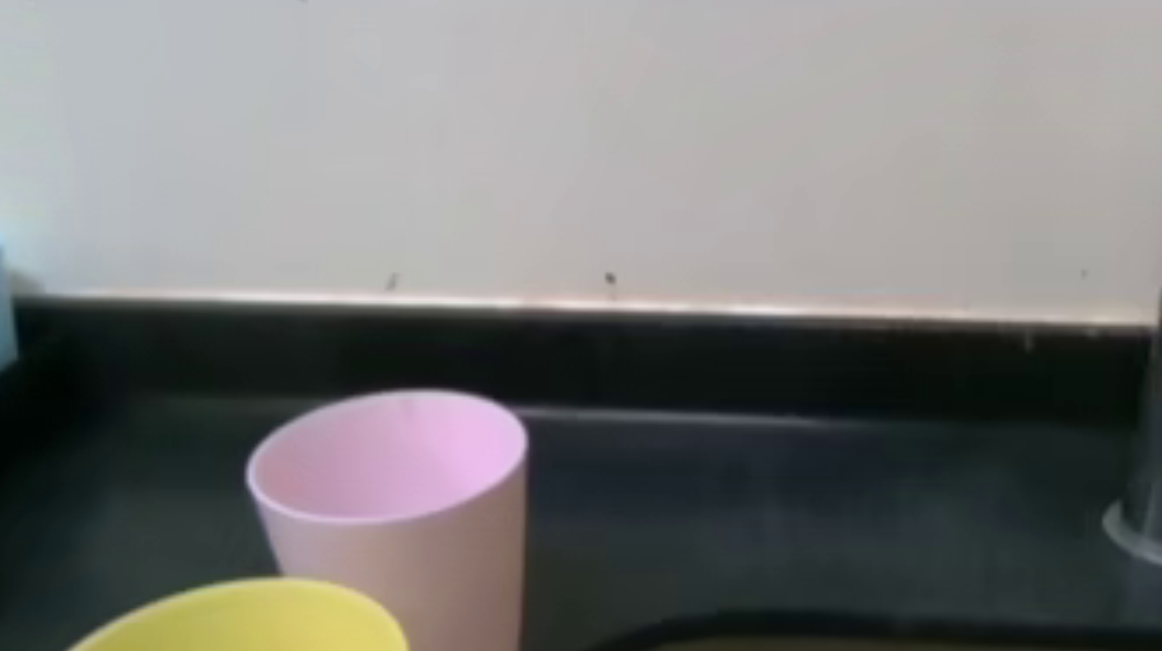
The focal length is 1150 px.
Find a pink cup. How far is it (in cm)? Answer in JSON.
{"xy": [386, 477], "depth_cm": 34.3}
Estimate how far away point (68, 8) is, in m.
0.462
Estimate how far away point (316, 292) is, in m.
0.509
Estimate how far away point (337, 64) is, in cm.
46.2
